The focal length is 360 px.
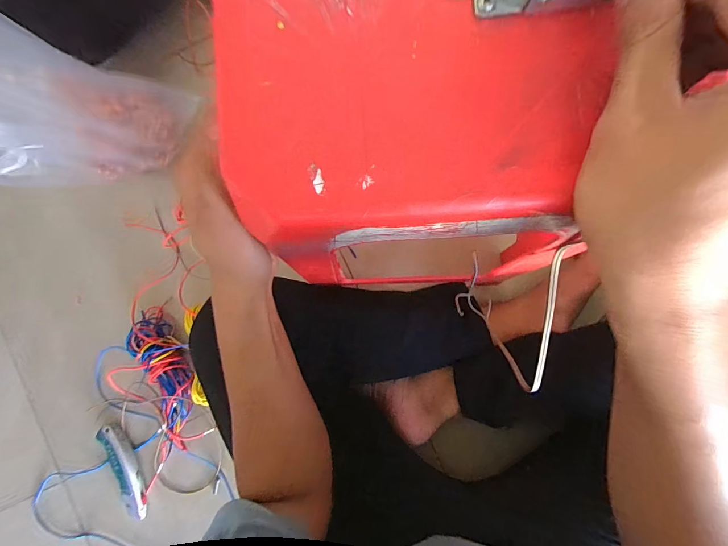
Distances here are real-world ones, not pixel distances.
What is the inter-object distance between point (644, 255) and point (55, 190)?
2.674 feet

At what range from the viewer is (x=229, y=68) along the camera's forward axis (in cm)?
17.7

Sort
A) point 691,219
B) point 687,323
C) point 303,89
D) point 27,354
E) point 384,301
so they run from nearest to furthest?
1. point 691,219
2. point 687,323
3. point 303,89
4. point 384,301
5. point 27,354

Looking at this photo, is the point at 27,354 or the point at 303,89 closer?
the point at 303,89

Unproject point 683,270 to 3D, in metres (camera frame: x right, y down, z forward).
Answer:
(0.122, -0.001, 0.139)

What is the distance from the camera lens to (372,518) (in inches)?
18.90

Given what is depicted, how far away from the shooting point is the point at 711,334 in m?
0.15

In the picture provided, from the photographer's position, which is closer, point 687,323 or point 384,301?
point 687,323

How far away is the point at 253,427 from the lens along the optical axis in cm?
32.7

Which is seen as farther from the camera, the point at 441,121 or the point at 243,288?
the point at 243,288

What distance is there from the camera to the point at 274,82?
0.18 metres

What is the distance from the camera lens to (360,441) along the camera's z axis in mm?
502

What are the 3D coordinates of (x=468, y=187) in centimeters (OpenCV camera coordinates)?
(5.0, -4.1, 17.4)

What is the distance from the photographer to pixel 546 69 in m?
0.17

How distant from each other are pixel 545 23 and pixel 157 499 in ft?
2.60

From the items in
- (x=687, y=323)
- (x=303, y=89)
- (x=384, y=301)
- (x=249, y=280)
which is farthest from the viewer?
(x=384, y=301)

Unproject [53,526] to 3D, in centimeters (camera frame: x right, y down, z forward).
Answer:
(-51.4, 42.0, 60.1)

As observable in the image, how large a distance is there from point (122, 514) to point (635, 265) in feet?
2.60

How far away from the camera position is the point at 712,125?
118 millimetres

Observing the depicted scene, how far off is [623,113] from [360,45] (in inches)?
4.78

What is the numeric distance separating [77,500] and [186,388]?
0.30m

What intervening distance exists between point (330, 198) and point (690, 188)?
139mm

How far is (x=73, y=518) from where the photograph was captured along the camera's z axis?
60.9 cm
